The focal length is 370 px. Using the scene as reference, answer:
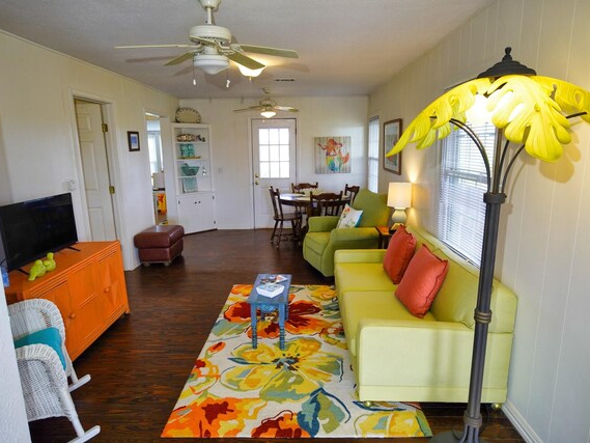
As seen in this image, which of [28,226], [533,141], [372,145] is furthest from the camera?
[372,145]

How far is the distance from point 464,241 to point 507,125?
179 centimetres

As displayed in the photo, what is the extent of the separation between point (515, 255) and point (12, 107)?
3.81 meters

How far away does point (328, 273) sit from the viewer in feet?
14.3

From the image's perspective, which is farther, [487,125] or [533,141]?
[487,125]

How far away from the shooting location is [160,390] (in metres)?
2.50

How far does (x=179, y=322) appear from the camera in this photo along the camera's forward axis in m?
3.47

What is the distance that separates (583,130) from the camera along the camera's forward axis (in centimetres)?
159

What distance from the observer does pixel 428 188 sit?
3.62 metres

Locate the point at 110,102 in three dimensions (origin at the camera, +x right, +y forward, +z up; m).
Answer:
(-2.23, 4.52, 1.44)

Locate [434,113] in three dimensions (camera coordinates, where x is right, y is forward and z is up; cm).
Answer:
(53, 139, 41)

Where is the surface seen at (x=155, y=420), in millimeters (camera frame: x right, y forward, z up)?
(-834, 2228, -1188)

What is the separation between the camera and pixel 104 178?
4726mm

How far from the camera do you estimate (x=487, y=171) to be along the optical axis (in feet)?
5.08

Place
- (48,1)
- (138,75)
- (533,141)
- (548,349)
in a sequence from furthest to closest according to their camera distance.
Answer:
(138,75) > (48,1) > (548,349) > (533,141)

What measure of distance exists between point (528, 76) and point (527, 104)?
280 mm

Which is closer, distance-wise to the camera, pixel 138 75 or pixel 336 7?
pixel 336 7

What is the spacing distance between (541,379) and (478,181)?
4.30 ft

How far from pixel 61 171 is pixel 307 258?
9.41ft

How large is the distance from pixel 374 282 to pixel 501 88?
2031 millimetres

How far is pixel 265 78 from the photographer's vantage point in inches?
192

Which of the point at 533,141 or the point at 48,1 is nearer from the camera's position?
the point at 533,141

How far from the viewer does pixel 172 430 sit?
2.14 m
